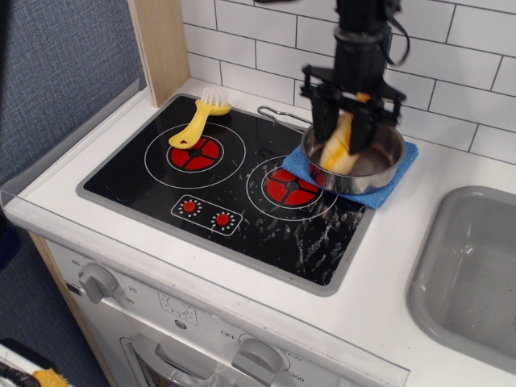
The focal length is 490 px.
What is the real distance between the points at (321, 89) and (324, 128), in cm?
3.8
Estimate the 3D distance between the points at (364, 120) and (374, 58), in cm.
5.2
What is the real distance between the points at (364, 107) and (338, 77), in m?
0.034
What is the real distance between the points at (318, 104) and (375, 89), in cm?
5.5
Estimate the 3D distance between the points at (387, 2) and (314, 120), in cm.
12.6
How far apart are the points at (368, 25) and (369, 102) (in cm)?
6.7
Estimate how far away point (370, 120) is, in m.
0.423
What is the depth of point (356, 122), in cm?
43.2
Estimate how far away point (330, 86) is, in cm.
44.9
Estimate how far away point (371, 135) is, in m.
0.458
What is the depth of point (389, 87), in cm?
42.1
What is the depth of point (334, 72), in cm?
42.4
